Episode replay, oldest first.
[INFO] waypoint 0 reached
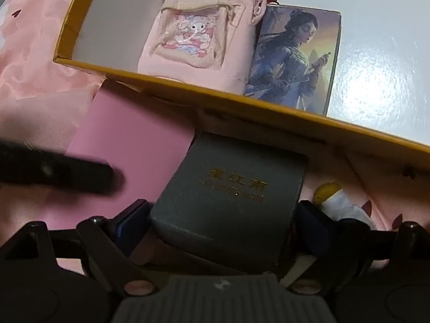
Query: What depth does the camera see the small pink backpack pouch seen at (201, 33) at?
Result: 191 millimetres.
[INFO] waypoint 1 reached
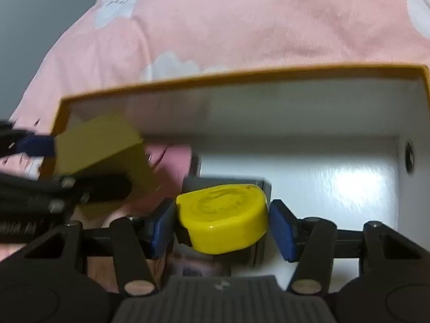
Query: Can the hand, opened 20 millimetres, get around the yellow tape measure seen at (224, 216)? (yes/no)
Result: No.
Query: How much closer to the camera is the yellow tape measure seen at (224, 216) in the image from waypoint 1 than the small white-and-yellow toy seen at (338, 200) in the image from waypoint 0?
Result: 31 millimetres.
